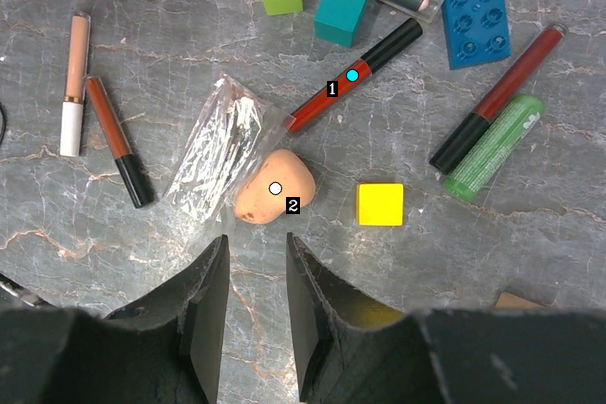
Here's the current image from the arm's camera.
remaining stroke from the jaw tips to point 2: 6 centimeters
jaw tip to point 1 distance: 14 centimeters
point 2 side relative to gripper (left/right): right
